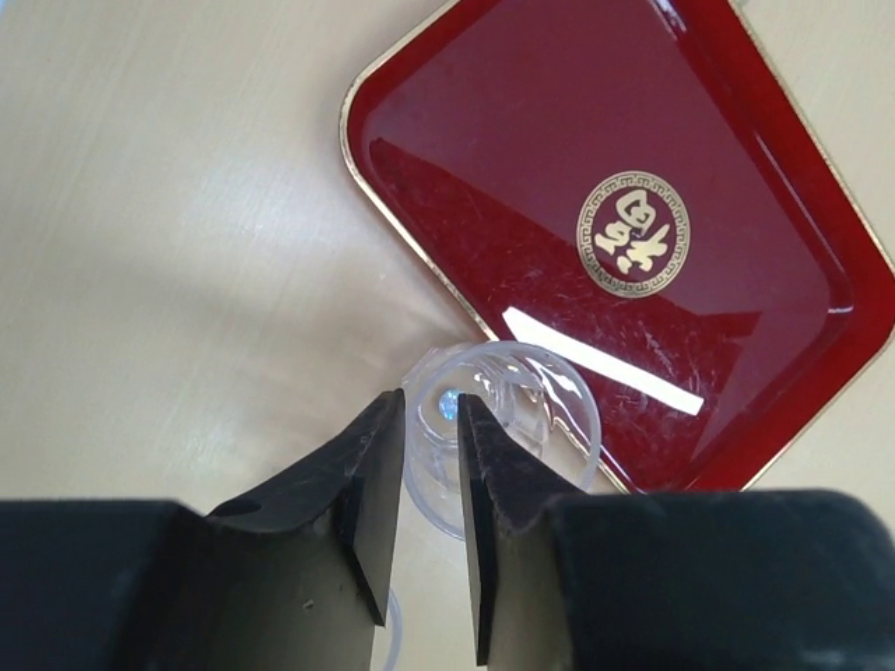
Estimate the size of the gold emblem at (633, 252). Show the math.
True size ≈ 5.5 cm
Edge pixels: (633, 171), (633, 297)
Size in pixels = 297 - 171 = 126 px
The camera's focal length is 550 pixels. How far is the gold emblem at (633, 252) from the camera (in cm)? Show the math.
Depth = focal length × true size / size in pixels = 550 × 5.5 / 126 = 24.0 cm
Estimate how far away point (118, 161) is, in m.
0.196
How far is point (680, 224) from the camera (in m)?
0.245
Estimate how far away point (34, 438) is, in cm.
19.9
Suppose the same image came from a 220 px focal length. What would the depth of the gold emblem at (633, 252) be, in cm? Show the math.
Depth = focal length × true size / size in pixels = 220 × 5.5 / 126 = 9.6 cm
